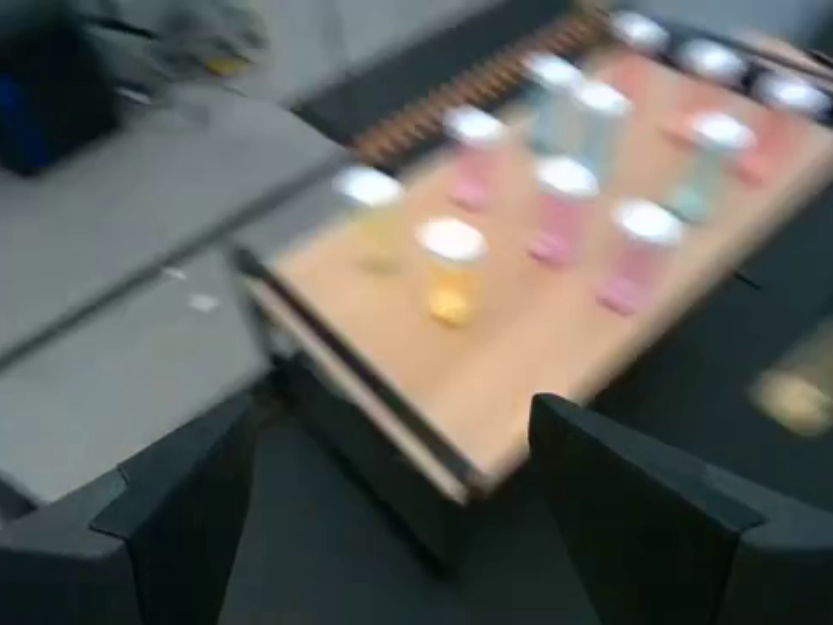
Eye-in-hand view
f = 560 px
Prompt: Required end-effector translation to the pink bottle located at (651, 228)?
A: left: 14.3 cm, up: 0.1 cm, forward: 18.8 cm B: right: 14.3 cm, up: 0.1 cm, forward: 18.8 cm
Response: B

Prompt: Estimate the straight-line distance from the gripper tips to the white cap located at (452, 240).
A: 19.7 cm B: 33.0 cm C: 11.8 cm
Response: A

